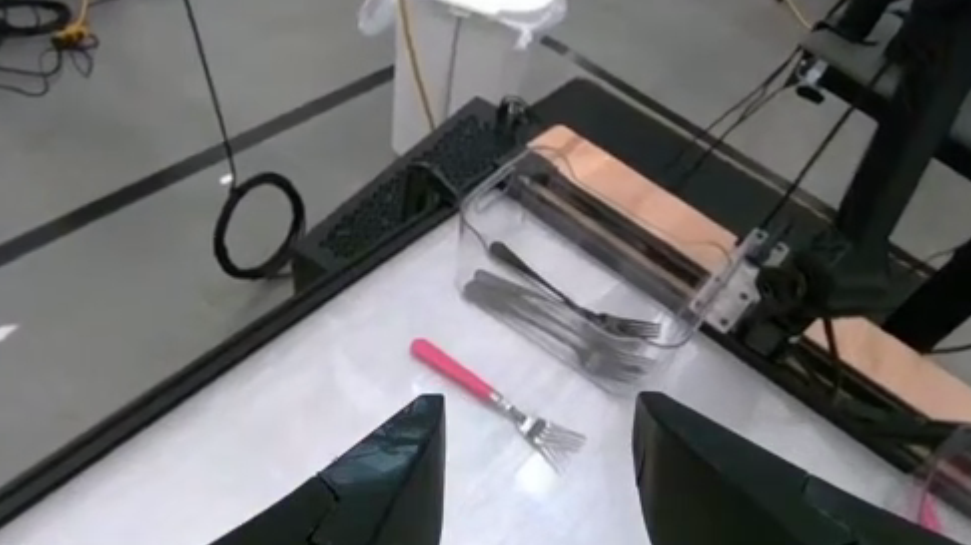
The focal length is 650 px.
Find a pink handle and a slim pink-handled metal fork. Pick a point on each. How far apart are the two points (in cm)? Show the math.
Pink handle: pixel (428, 352), depth: about 64.3 cm
Slim pink-handled metal fork: pixel (556, 442), depth: about 61.2 cm
Difference in the image plane: about 14.8 cm
Depth difference = 64.3 - 61.2 = 3.1 cm
Distance = sqrt(difference in the image plane^2 + depth difference^2) = sqrt(14.8^2 + 3.1^2) = 15.1 cm
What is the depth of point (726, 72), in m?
2.855
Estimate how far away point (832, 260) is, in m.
0.617
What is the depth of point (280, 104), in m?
2.247
